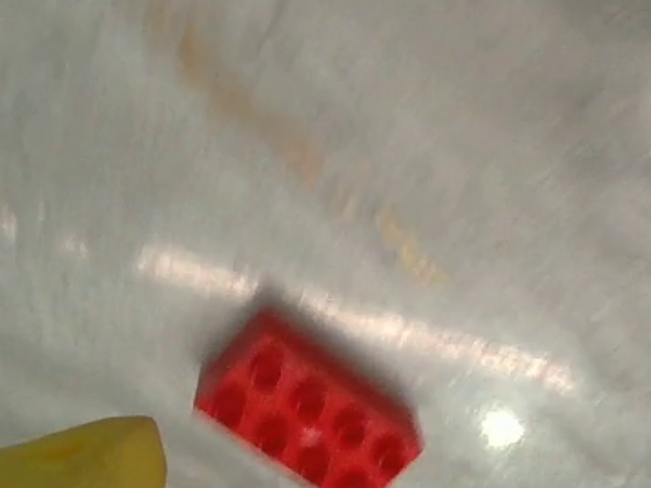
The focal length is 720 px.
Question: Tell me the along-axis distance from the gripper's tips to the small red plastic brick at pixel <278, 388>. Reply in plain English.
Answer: The small red plastic brick at pixel <278, 388> lies ahead of the gripper tips, along the gripper axis, by 0.089 m.

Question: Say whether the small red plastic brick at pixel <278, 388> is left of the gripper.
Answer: Yes.

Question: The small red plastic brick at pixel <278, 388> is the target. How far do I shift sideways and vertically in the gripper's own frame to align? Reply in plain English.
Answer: Aligning the claw with the small red plastic brick at pixel <278, 388> in the tool frame takes 0.040 m left and 0.068 m down.

